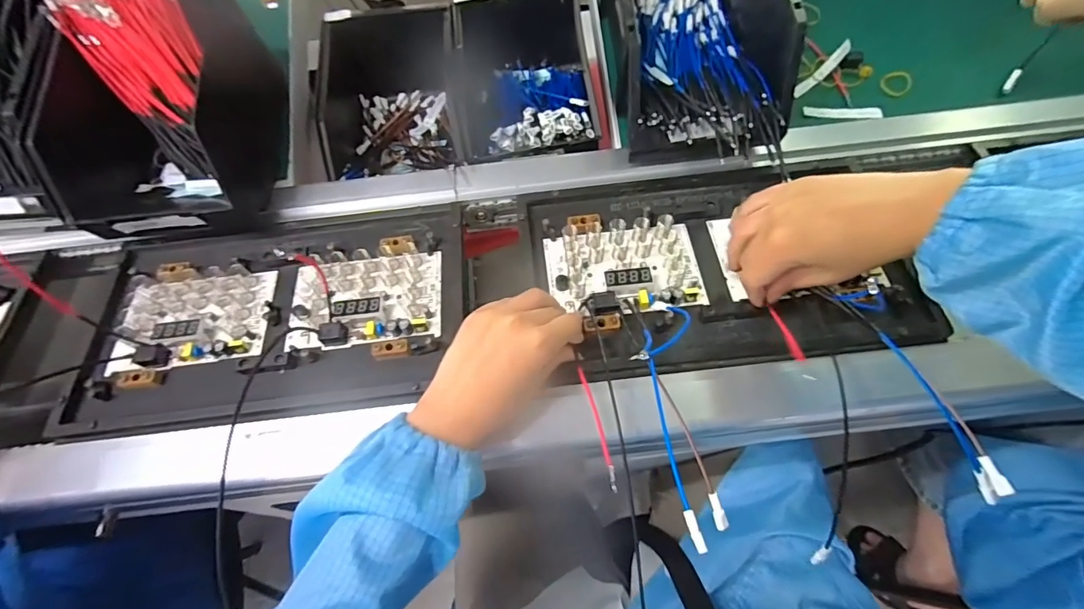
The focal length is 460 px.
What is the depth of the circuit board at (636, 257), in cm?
41.6
